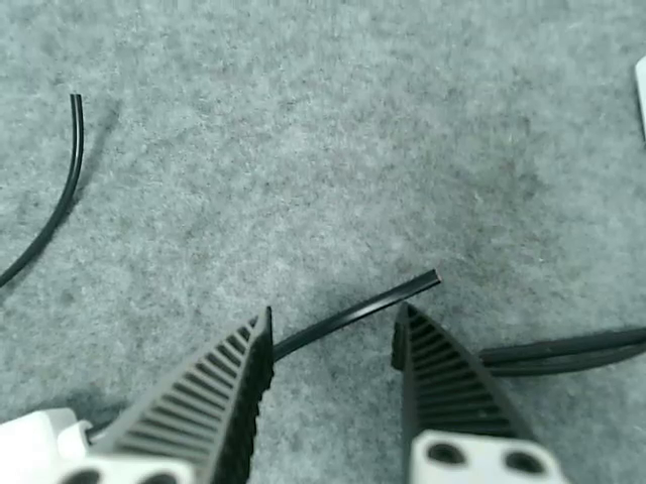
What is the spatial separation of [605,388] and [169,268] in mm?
162

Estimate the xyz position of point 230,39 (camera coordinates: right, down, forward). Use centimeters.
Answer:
(-4.1, -9.2, 20.7)

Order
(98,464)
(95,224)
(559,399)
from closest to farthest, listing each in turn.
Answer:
(98,464)
(559,399)
(95,224)

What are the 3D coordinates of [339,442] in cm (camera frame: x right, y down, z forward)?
(0.6, 6.7, 15.4)

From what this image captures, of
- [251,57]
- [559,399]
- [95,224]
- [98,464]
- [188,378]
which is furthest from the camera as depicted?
[251,57]

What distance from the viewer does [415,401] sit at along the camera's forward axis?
3.54 inches

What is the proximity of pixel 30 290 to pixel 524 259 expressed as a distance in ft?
0.613

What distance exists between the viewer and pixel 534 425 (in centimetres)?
15.4

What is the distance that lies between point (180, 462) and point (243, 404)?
21 mm

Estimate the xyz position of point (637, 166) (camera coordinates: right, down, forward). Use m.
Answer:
(0.127, -0.030, 0.182)

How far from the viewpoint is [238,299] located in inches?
6.68

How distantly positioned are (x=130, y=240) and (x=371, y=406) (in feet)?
0.361

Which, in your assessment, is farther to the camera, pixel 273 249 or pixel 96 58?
pixel 96 58

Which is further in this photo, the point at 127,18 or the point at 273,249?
the point at 127,18

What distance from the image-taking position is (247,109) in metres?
0.195

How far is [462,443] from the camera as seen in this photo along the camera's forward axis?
0.076 m

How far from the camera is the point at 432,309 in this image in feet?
0.548

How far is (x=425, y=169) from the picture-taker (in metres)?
0.184

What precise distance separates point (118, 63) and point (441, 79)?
0.143 metres

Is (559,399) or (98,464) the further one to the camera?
(559,399)

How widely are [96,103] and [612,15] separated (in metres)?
0.234

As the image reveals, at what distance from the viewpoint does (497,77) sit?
19.7cm

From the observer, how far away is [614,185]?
180 millimetres
